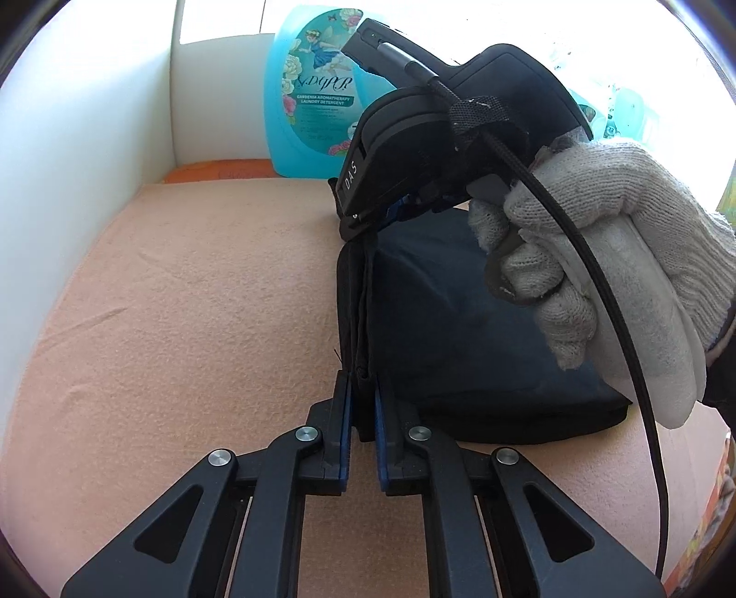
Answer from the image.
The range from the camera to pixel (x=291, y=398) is 13.0 cm.
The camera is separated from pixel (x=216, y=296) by 16.6 cm.
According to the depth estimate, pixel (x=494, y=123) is 6.2 cm from the camera.
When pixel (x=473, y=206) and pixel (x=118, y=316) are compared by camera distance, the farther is pixel (x=118, y=316).
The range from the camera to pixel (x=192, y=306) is 15.8 cm.
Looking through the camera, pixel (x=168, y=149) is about 29.2 cm away.
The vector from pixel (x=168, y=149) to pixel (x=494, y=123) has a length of 43.0 cm.
